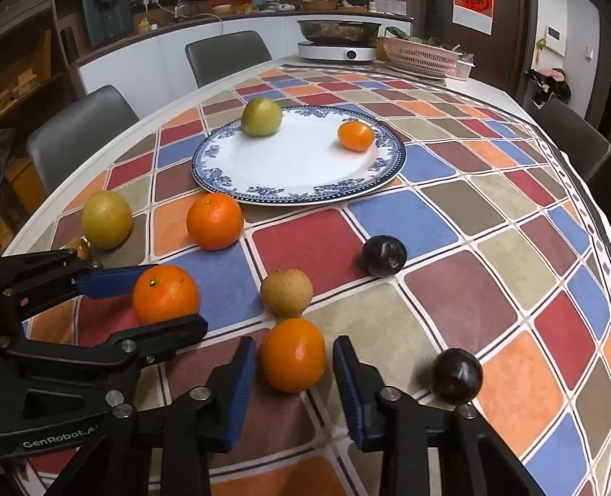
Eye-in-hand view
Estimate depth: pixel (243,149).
Maybe 27 cm.
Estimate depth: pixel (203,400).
Maybe 7 cm.
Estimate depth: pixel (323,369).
Maybe 11 cm.
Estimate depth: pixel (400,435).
Maybe 5 cm.
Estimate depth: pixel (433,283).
Maybe 16 cm.
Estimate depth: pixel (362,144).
Maybe 25 cm.
